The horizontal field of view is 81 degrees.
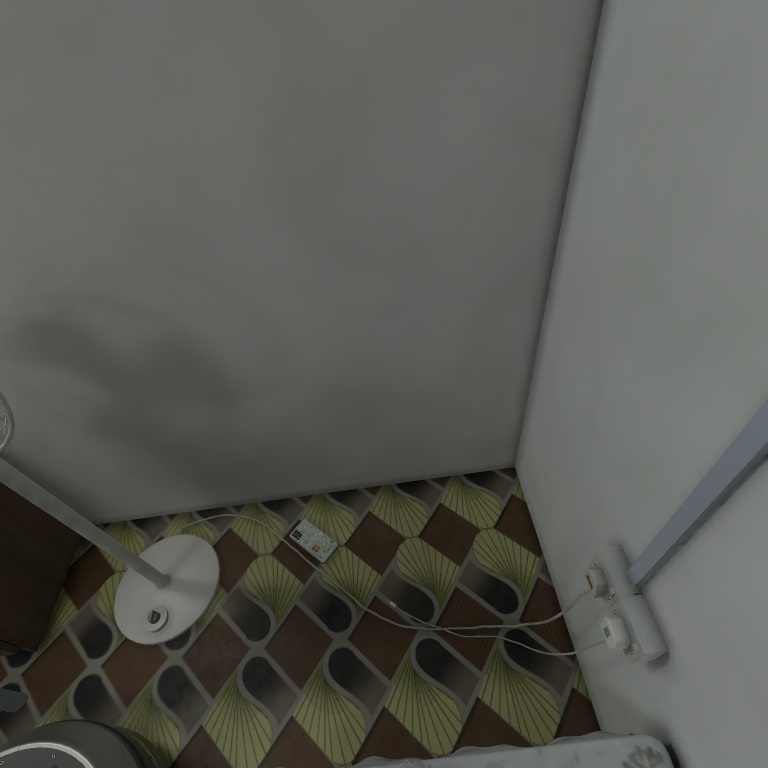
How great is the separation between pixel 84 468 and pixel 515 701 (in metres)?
1.348

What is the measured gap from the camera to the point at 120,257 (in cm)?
84.4

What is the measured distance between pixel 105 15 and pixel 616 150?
0.718 metres

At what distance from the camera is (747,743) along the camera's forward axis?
0.546 metres

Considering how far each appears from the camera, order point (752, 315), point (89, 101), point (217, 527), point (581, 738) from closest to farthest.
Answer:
point (752, 315) → point (89, 101) → point (581, 738) → point (217, 527)

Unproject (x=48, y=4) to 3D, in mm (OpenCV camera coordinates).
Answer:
(-432, -488, 577)

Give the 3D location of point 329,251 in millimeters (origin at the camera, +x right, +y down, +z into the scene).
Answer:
(-106, -258, 872)

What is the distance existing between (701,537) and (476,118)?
691 mm

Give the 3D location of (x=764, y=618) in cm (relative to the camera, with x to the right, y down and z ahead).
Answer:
(41.5, 25.6, 48.8)

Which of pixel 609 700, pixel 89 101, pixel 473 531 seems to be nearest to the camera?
pixel 89 101

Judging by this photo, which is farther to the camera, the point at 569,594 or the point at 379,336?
the point at 569,594

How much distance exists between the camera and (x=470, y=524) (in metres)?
1.427

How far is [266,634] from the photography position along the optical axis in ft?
4.209

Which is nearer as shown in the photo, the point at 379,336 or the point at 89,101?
the point at 89,101

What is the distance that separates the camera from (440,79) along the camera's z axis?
0.675 meters

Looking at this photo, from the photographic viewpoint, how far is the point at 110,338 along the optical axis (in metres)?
0.983

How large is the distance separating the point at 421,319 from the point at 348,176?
1.172 ft

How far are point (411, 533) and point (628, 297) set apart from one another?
1012mm

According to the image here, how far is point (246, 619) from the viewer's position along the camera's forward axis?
4.318ft

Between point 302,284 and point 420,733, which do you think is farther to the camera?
point 420,733

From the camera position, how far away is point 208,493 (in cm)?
149.7

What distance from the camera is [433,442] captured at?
138.9 cm

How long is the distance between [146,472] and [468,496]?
3.351ft
